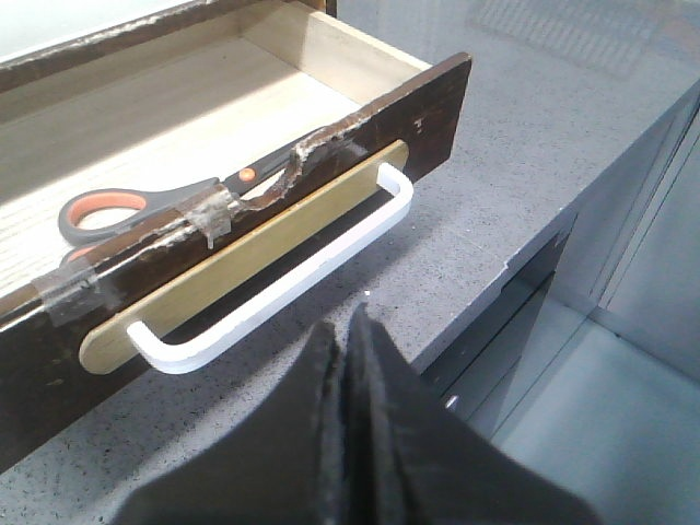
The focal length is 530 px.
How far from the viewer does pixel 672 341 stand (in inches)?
49.83

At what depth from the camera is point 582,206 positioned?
0.559 meters

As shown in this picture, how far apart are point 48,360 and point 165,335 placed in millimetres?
49

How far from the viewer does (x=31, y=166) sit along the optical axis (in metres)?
0.341

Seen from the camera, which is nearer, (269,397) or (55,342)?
(269,397)

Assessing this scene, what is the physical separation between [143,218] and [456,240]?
27.3 centimetres

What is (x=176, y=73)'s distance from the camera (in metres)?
0.419

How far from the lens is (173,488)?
0.058 m

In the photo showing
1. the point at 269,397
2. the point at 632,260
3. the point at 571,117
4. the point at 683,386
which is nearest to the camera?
the point at 269,397

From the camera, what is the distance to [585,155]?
1.839 ft

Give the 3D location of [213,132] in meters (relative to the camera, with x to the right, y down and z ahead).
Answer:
(-0.095, -0.073, 0.374)

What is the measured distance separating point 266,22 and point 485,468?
0.419 metres

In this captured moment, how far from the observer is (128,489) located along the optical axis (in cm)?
32.5

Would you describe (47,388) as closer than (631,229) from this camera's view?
Yes

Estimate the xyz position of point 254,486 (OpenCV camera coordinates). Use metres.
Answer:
(-0.011, 0.027, 0.059)

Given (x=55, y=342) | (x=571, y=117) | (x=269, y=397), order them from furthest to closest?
1. (x=571, y=117)
2. (x=55, y=342)
3. (x=269, y=397)

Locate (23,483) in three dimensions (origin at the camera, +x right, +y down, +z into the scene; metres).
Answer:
(-0.198, 0.149, 0.326)

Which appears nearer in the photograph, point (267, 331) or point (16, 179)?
point (16, 179)

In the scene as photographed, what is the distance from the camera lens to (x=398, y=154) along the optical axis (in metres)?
0.311

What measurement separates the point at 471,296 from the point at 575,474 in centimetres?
97.6

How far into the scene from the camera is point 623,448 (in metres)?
1.227

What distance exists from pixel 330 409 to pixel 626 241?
1.229 metres

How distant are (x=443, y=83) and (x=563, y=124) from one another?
0.348 m
